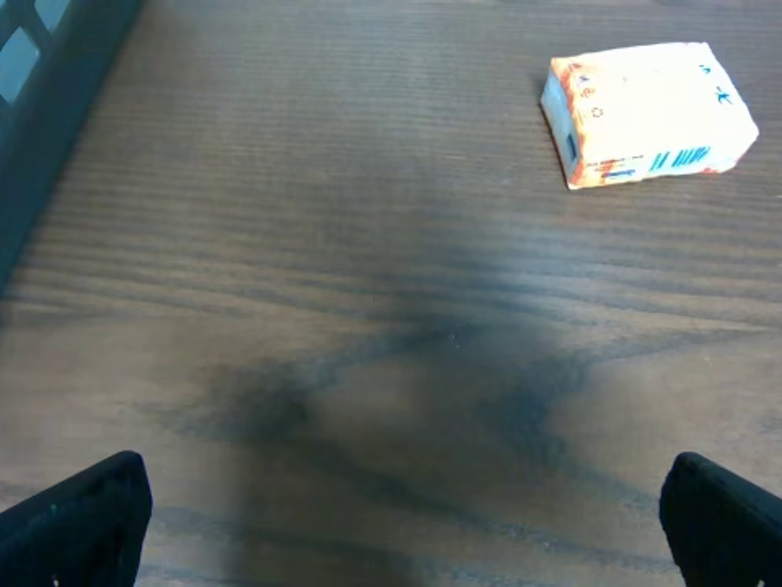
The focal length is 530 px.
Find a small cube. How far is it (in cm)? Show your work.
Position in the image: (649, 116)
Opposite edges: (550, 124), (743, 102)
Size in pixels = sqrt((743 - 550)^2 + (124 - 102)^2) = 194 px
Physical size ≈ 7.5 cm
Distance = focal length * physical size / size in pixels = 530 * 7.5 / 194 = 20.5 cm
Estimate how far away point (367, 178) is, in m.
0.23
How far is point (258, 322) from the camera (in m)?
0.20
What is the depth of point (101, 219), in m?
0.22
